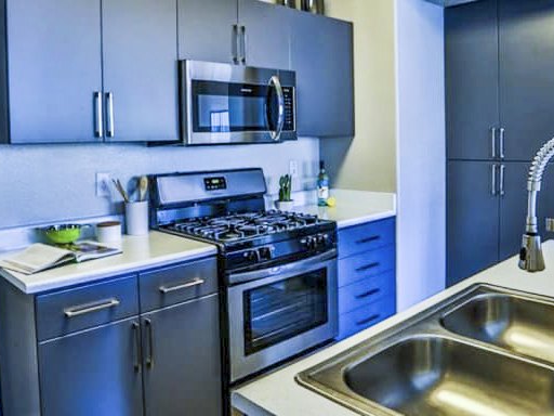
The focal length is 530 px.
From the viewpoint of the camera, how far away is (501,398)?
1.23 meters

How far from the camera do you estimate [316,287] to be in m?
2.80

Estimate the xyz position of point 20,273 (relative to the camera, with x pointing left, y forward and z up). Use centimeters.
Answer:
(92, 192, -23)

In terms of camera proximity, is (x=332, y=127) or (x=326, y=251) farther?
(x=332, y=127)

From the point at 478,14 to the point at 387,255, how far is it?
1679 millimetres

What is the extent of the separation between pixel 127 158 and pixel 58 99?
594 mm

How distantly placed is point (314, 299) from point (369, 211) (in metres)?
0.77

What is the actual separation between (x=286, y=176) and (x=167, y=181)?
0.92m

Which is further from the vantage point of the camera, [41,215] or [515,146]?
[515,146]

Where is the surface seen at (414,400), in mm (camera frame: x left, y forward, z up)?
(-325, 1256, -452)

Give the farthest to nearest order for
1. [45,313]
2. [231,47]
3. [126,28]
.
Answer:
1. [231,47]
2. [126,28]
3. [45,313]

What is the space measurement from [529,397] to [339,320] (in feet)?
6.02

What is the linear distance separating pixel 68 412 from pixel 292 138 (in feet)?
6.00

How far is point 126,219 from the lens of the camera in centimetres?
266

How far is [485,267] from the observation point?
11.9 feet

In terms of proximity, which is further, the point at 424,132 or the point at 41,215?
the point at 424,132

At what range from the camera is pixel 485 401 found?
1.25m

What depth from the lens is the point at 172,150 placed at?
2902 mm

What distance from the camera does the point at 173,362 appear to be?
7.17 ft

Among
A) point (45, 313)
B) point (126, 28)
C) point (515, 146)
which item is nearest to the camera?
point (45, 313)

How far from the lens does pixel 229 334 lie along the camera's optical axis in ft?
7.74

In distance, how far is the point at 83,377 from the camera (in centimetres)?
194

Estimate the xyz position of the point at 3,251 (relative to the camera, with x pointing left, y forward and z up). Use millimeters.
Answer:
(1164, 2286, -187)
